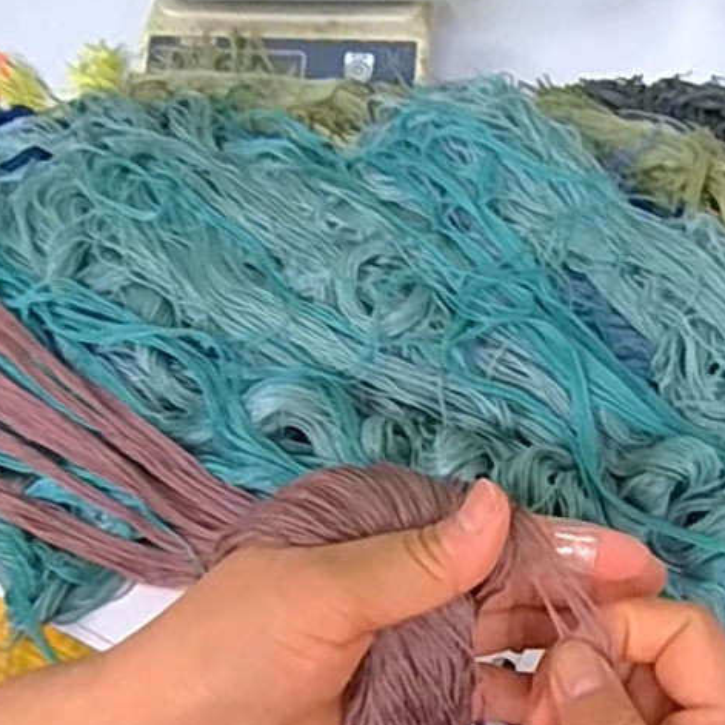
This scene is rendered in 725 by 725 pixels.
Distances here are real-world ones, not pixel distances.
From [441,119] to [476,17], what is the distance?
28.8cm

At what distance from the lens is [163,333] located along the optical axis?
0.457m

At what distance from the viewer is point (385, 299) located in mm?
439

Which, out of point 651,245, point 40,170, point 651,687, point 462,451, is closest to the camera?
point 651,687

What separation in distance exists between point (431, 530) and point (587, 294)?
236 millimetres

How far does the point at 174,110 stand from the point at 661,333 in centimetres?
30.7

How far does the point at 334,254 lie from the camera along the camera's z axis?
1.489ft

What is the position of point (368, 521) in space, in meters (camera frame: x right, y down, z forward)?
(0.002, 0.045, 0.257)

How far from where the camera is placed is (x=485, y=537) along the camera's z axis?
9.77 inches

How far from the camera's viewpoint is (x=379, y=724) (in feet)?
0.847

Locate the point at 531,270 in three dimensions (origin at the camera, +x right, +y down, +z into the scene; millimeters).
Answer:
(83, -45, 443)

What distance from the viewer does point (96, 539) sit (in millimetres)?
458

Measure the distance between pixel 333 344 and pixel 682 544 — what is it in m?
0.186

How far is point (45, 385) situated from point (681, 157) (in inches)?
14.10

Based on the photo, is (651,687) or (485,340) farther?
(485,340)

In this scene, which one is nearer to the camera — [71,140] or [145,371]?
[145,371]

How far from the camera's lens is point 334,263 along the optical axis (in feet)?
1.487

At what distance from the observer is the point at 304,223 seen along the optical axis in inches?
18.33

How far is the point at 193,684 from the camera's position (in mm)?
235

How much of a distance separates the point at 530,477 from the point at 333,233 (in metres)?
0.156

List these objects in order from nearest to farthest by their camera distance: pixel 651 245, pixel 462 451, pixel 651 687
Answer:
1. pixel 651 687
2. pixel 462 451
3. pixel 651 245

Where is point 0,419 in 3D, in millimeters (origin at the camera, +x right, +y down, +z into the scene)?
(-183, 29, 475)

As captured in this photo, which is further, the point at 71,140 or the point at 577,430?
the point at 71,140
